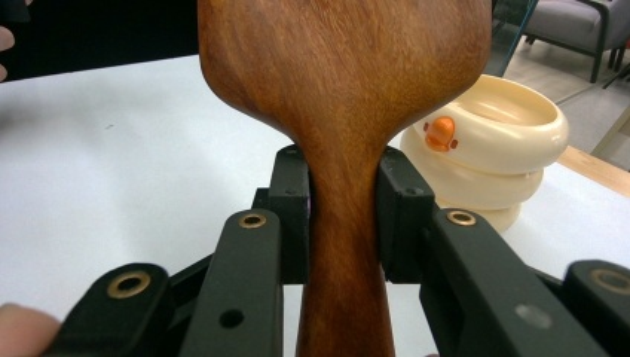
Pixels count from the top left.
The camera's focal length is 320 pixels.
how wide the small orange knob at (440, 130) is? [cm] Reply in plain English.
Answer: For the small orange knob at (440, 130), the width is 1.6 centimetres.
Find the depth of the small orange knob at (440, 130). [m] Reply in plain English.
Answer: The camera is separated from the small orange knob at (440, 130) by 0.202 metres.
